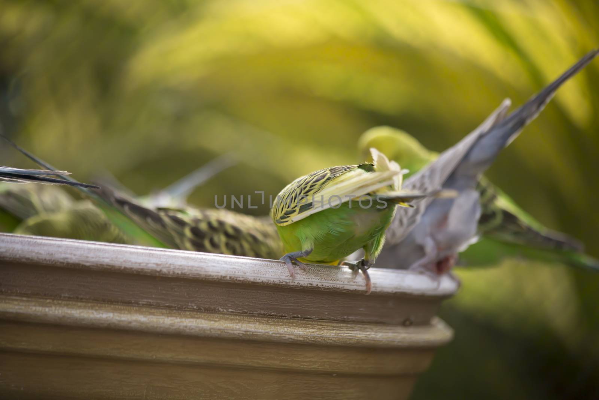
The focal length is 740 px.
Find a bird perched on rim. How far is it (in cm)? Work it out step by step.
Pixel: (340, 213)
Edge pixels: (283, 241), (431, 191)
Size in the image = √((431 − 283)² + (241 − 191)²) = 156 px
True size ≈ 8.5 cm
Depth = focal length × true size / size in the image = 740 × 8.5 / 156 = 40.3 cm
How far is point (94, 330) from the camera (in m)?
0.370
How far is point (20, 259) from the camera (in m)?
0.361
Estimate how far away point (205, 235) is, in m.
0.508
